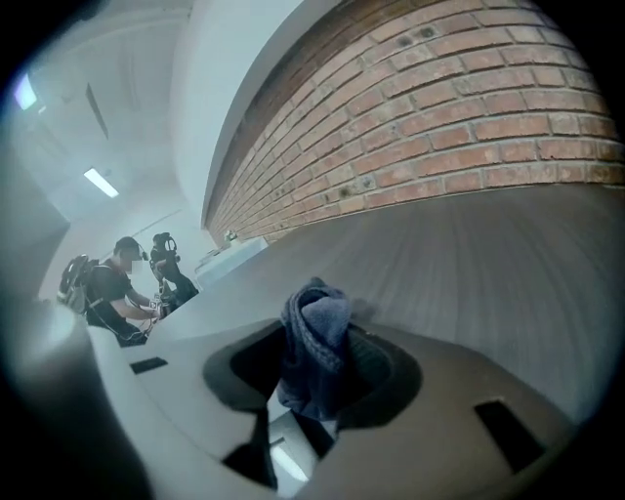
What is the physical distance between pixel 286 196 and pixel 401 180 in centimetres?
55.2

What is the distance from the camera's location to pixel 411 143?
0.30m

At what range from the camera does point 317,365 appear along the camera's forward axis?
0.08 meters

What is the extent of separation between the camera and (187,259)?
9.249 ft

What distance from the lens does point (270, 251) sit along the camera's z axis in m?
0.57

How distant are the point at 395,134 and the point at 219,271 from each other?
117.1 centimetres

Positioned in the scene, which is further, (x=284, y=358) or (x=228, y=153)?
(x=228, y=153)

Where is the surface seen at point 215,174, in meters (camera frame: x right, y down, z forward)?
(-0.855, -0.638, 1.082)

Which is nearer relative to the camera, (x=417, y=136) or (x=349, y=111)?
(x=417, y=136)

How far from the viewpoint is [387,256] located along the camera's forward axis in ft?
0.72

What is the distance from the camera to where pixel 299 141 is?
521 mm

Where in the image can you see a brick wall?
(468, 127)

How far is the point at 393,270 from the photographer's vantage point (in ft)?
0.61

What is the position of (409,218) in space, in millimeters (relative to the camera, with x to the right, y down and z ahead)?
(222, -65, 299)

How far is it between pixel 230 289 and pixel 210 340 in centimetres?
18.8

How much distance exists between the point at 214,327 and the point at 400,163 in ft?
1.98

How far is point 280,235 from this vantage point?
994mm

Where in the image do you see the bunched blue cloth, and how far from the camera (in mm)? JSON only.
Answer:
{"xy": [314, 341], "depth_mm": 82}

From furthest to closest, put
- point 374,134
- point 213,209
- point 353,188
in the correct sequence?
point 213,209
point 353,188
point 374,134
